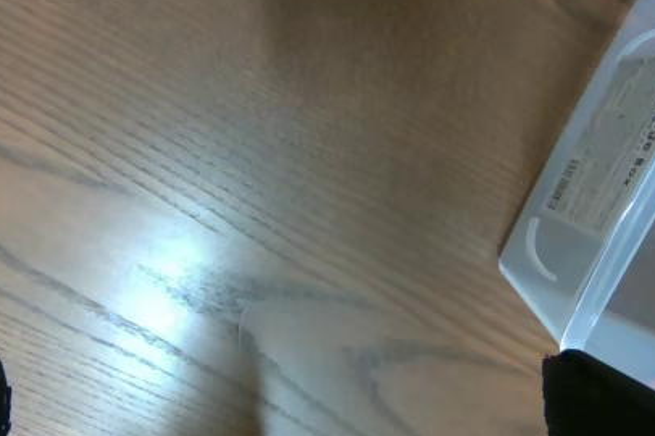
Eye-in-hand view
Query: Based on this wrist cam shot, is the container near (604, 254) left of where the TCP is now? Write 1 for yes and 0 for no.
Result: 0
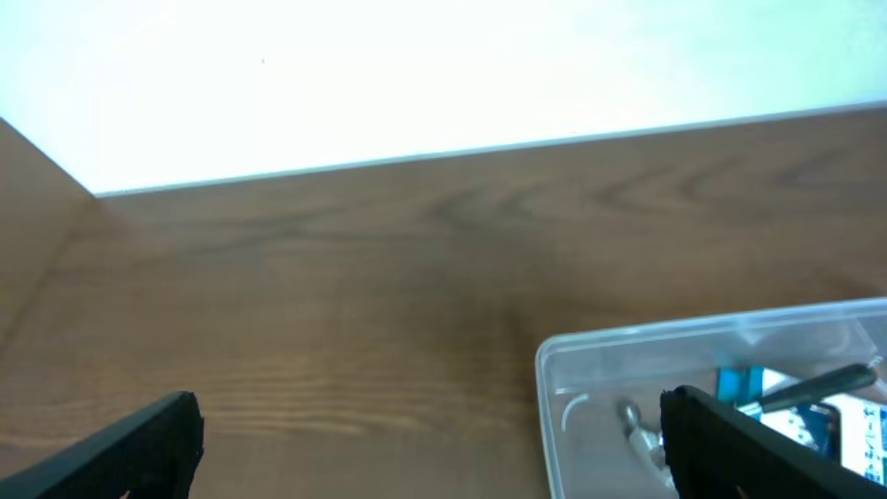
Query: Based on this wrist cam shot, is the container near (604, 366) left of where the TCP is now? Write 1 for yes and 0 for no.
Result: 0
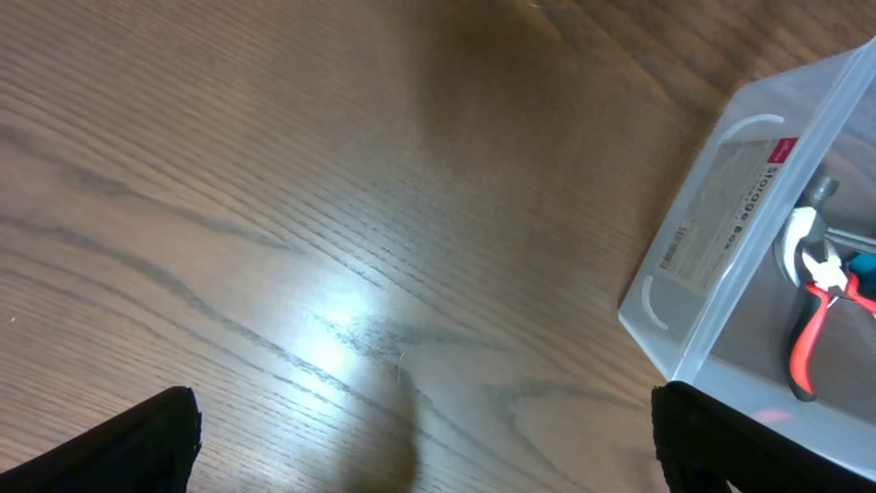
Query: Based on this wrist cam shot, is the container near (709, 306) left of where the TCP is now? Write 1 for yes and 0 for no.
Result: 0
